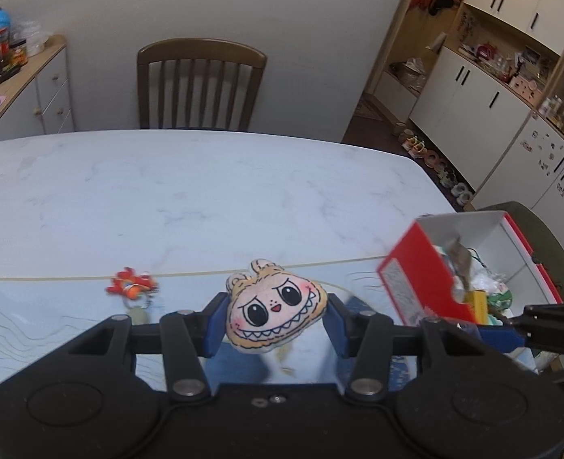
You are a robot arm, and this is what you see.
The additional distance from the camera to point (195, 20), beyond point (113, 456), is 816 mm.
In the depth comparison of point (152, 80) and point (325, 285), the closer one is point (325, 285).
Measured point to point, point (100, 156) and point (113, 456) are 501 mm apart.
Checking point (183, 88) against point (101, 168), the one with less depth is point (101, 168).
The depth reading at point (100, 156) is 425 mm.
